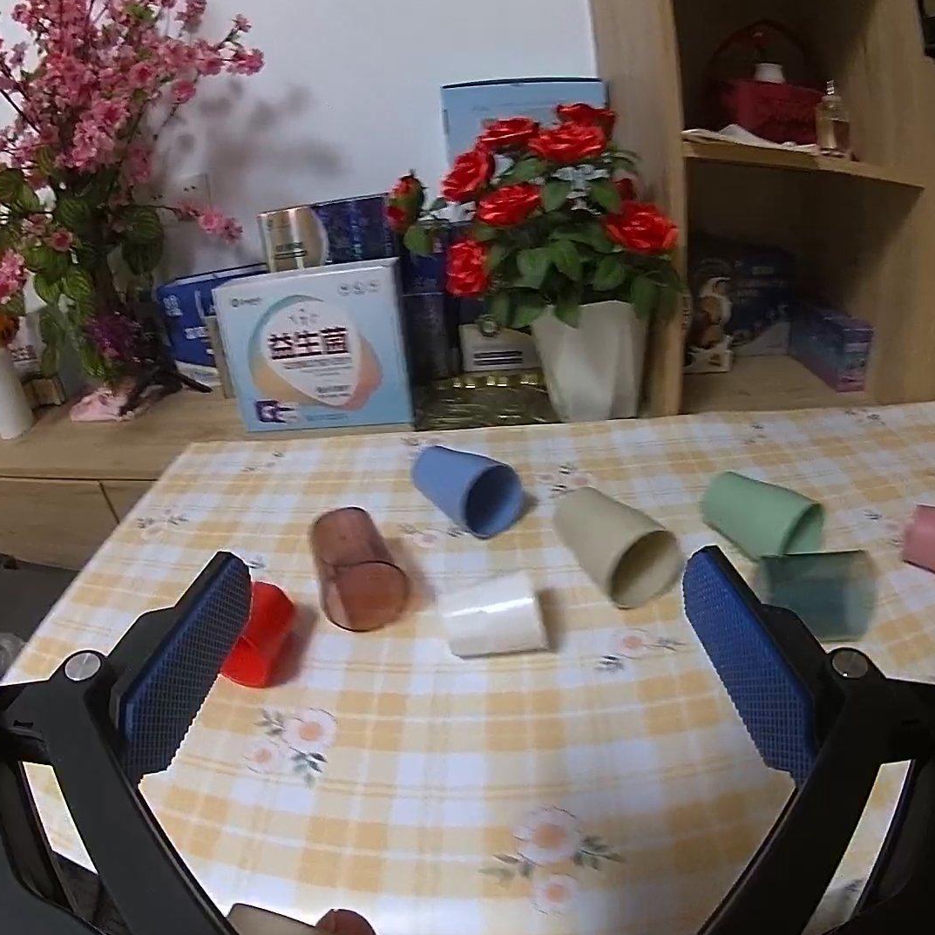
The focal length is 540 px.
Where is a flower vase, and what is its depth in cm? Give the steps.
Position in the image: (591, 364)
Endpoints: (542, 366), (644, 356)
Size in pixels = √((644 − 542)² + (366 − 356)²) = 102 px
Actual size ≈ 13.4 cm
Distance from the camera = focal length × actual size / size in pixels = 540 × 13.4 / 102 = 70.9 cm
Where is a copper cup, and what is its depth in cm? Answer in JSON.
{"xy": [363, 592], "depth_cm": 37.2}
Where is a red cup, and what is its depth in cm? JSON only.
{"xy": [252, 659], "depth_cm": 32.4}
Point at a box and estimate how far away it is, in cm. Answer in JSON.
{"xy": [315, 341], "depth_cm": 73.4}
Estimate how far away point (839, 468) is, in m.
0.51
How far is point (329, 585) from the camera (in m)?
0.36
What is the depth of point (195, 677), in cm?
8.1
